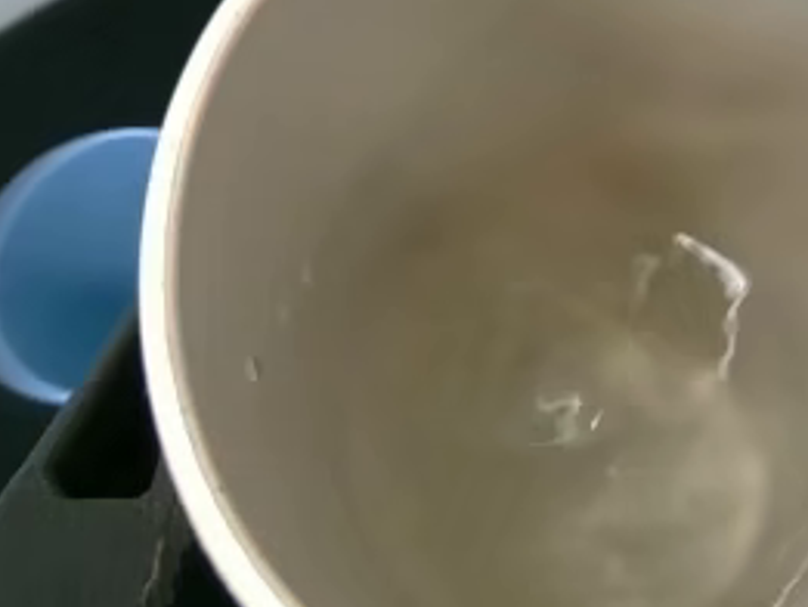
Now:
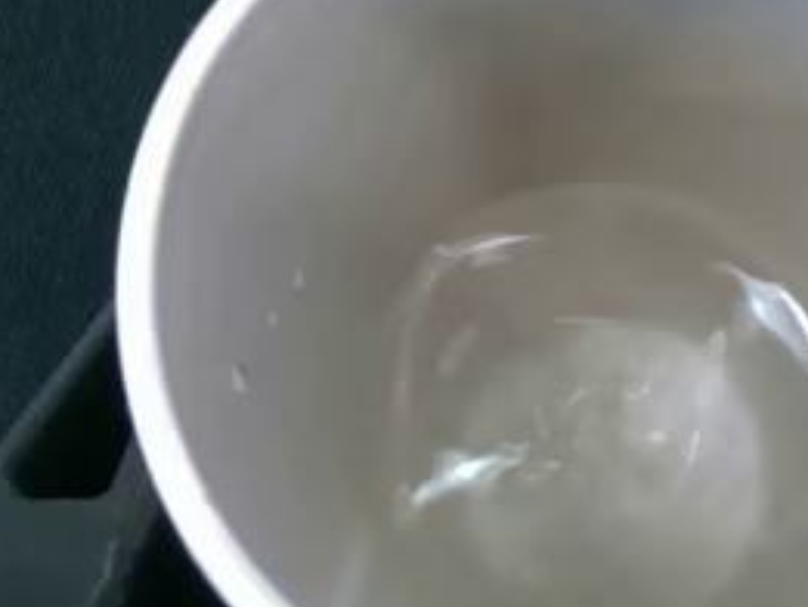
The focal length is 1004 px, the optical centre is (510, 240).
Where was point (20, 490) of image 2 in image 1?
on the gripper
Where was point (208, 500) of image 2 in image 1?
on the gripper
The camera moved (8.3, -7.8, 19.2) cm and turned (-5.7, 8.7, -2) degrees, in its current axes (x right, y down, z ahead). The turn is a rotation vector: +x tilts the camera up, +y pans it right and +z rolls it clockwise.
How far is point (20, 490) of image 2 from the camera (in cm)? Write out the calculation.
Same point in image 1: it moves with the camera, so can't triangulate
Depth ≈ 7.8 cm
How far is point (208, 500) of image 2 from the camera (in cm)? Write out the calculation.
Same point in image 1: it moves with the camera, so can't triangulate
Depth ≈ 6.5 cm
